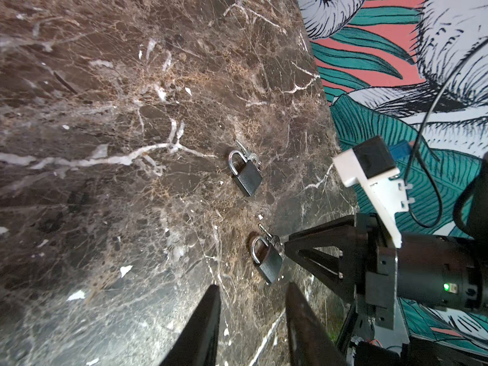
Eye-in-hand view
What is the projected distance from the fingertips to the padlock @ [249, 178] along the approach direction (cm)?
15.0 centimeters.
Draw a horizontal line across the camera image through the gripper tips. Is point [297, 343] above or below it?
Below.
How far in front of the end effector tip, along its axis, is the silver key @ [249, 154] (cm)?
18.0 centimeters.
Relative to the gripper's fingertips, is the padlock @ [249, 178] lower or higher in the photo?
Higher.
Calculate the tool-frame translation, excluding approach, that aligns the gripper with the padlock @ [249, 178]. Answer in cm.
Right 0.1 centimeters and down 2.1 centimeters.
